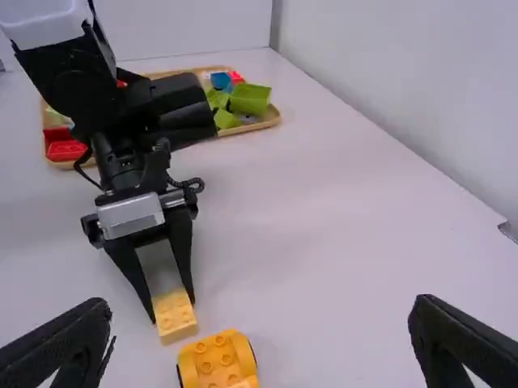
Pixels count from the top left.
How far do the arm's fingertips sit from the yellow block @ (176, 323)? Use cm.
20.6
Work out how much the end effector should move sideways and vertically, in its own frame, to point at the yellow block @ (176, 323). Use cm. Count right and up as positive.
[-7.3, -14.4]
